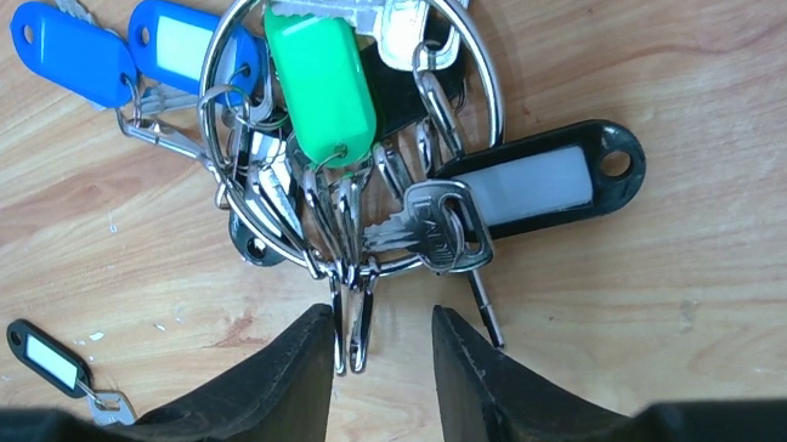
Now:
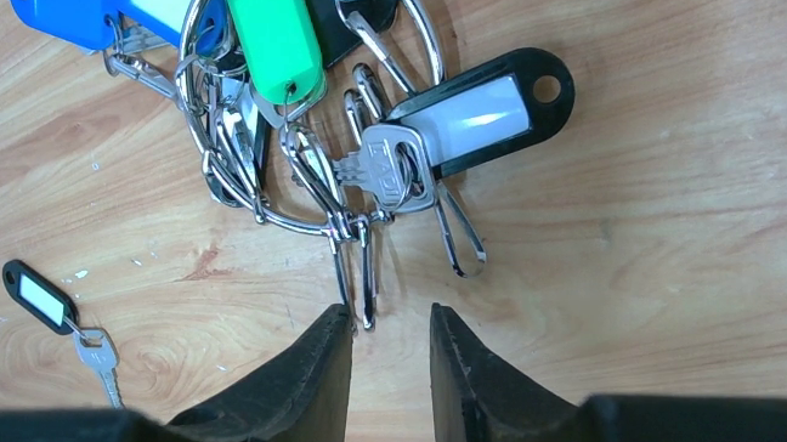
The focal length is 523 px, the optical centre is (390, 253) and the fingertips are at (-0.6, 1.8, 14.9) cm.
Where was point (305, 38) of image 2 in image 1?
[359, 97]
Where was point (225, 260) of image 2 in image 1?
[260, 329]
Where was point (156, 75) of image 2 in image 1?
[178, 138]
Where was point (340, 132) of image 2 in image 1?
[391, 207]
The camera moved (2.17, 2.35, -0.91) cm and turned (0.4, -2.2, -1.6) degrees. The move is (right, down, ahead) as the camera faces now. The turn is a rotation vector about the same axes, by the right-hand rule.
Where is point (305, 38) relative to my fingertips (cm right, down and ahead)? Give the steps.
In image 1: (359, 97)
Lens distortion: small
Corrected for the turn = (359, 97) rotated by (-0.4, 2.2, 1.6) degrees = (383, 101)
Disparity in x = 383 - 305 = 78 px
Pixels from centre = 383 - 390 = -7 px
Depth = (focal length * move right - pixels from centre * move ahead) / disparity = (523 * 2.17 - (-7) * (-0.91)) / 78 = (1134.91 - 6.37) / 78 = 1128.54 / 78 = 14.5 cm
Right of the camera = (x - centre x) * depth / focal length = (305 - 390) * 14.5 / 523 = -2.4 cm
Down from the camera = (y - centre y) * depth / focal length = (38 - 253) * 14.5 / 523 = -6.0 cm
From the fingertips = (right, down, depth) - fingertips = (-2.4, -6.0, 14.5) - (-0.6, 1.8, 14.9) = (-1.8, -7.8, -0.4) cm
Would the fingertips close on that exact spot? no
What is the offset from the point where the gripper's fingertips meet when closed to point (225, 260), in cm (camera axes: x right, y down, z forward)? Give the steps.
In image 1: (260, 329)
Lens distortion: small
Corrected for the turn = (260, 329) rotated by (-0.4, 2.2, 1.6) degrees = (279, 329)
Disparity in y = 329 - 260 = 69 px
Pixels from centre = 329 - 253 = 76 px
Depth = (focal length * move down - pixels from centre * move ahead) / disparity = (523 * 2.35 - 76 * (-0.91)) / 69 = (1229.05 - (-69.16)) / 69 = 1298.21 / 69 = 18.8 cm
Right of the camera = (x - centre x) * depth / focal length = (225 - 390) * 18.8 / 523 = -5.9 cm
Down from the camera = (y - centre y) * depth / focal length = (260 - 253) * 18.8 / 523 = 0.3 cm
From the fingertips = (right, down, depth) - fingertips = (-5.9, 0.3, 18.8) - (-0.6, 1.8, 14.9) = (-5.3, -1.5, 3.9) cm
Would the fingertips close on that exact spot? no
